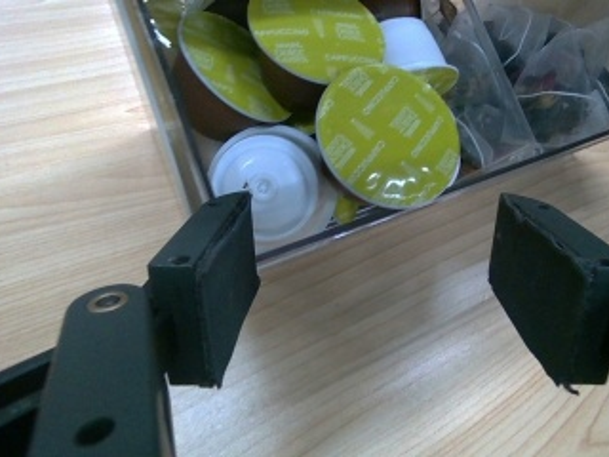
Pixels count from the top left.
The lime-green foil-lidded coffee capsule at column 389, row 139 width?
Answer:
2.1 in wide.
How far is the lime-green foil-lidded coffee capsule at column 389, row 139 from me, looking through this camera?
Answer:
5.5 in, roughly.
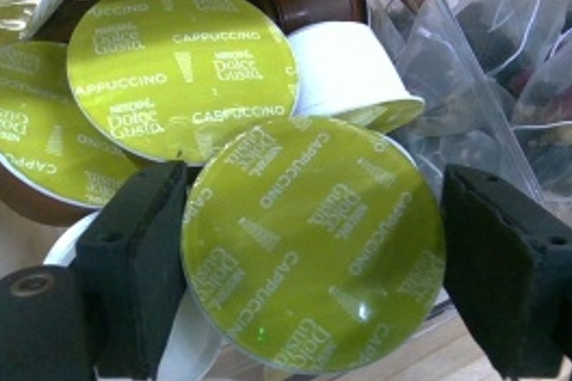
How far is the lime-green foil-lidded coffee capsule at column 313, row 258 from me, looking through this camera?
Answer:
3.2 in, roughly.
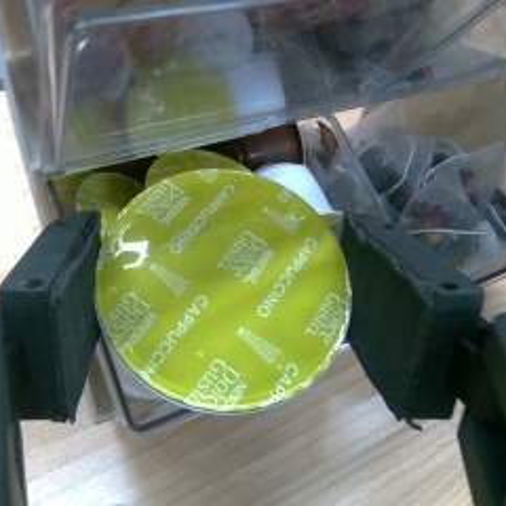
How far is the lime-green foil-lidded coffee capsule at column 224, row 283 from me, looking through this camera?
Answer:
3.3 in, roughly.
